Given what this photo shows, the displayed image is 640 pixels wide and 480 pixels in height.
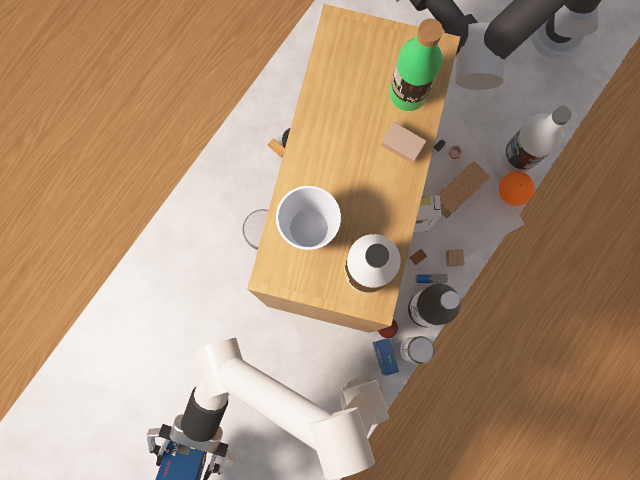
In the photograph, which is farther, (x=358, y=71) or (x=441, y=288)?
(x=441, y=288)

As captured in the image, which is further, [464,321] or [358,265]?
[464,321]

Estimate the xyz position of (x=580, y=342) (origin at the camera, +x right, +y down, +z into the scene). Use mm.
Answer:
(757, 298, 2215)

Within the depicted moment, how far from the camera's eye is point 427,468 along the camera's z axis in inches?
85.15

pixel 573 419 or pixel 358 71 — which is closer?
pixel 358 71

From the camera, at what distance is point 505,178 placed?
62.40 inches

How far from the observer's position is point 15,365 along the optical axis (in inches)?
86.61

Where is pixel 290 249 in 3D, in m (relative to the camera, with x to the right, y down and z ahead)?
(-0.044, 0.014, 1.136)

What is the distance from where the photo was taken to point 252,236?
5.187 feet

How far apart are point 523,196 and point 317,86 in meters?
0.598

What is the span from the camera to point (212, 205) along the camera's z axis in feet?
5.335

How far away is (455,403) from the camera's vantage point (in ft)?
7.182

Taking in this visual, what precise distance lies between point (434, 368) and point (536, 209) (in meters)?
0.563

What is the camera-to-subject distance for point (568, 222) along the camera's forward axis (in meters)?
2.265

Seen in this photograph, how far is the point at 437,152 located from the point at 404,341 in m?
0.414

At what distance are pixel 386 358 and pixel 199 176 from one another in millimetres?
554

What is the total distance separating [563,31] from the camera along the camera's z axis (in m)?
1.554
